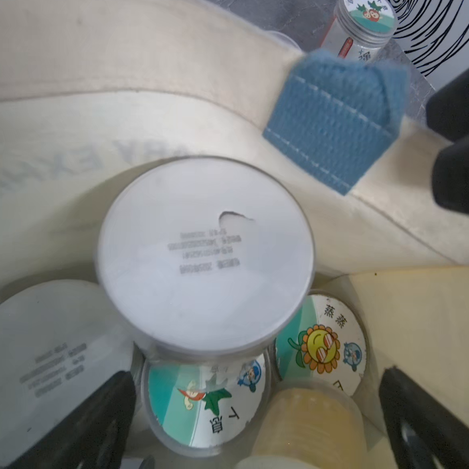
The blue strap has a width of thirty-nine millimetres.
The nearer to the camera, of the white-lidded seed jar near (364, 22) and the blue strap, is the blue strap.
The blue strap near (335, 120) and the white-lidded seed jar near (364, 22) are three hundred forty-seven millimetres apart.
